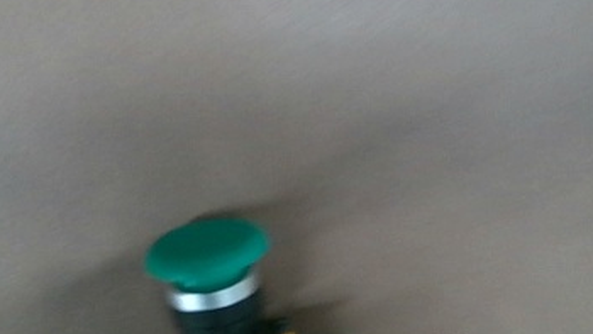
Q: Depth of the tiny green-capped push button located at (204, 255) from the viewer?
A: 209mm.
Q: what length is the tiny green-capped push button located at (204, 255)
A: 38mm.
